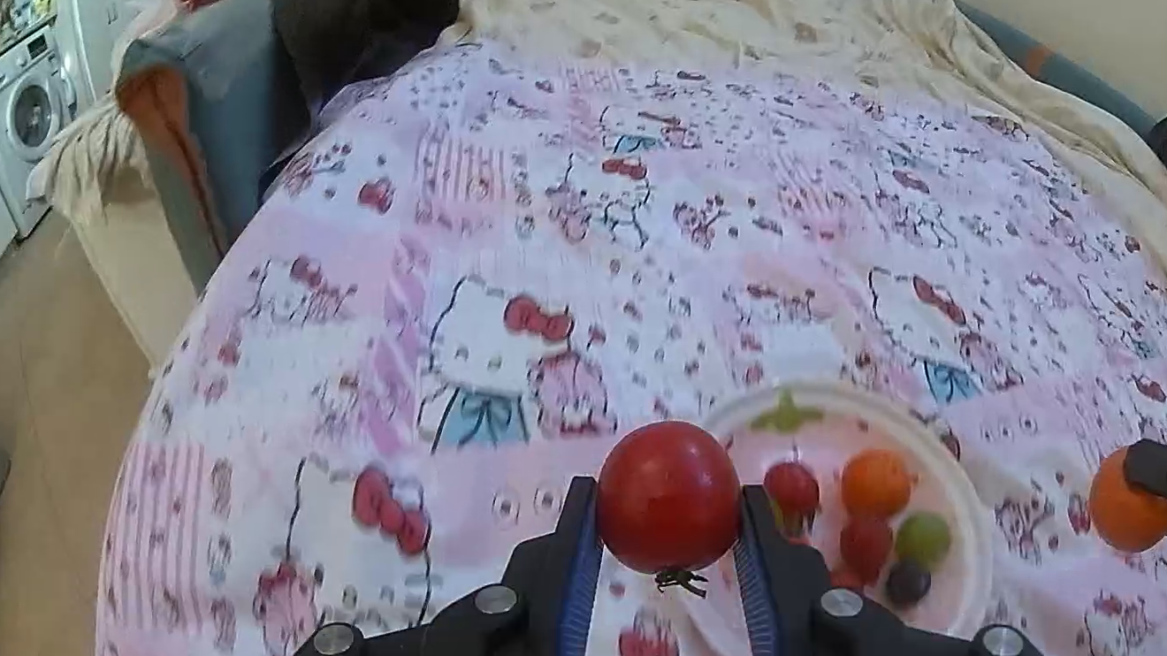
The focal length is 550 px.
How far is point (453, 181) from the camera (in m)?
0.395
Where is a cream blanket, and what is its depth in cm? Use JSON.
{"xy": [797, 2], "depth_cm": 104.9}
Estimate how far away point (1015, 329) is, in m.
0.410
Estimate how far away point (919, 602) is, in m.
0.261
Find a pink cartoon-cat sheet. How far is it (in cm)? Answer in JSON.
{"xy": [507, 262], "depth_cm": 36.4}
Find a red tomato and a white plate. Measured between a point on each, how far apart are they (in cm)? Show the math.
Red tomato: at (669, 489), depth: about 10.4 cm
White plate: at (856, 421), depth: about 32.9 cm
Offset in the image plane: about 12.1 cm
Depth offset = 32.9 - 10.4 = 22.5 cm
Distance = sqrt(offset in the image plane^2 + depth offset^2) = sqrt(12.1^2 + 22.5^2) = 25.5 cm
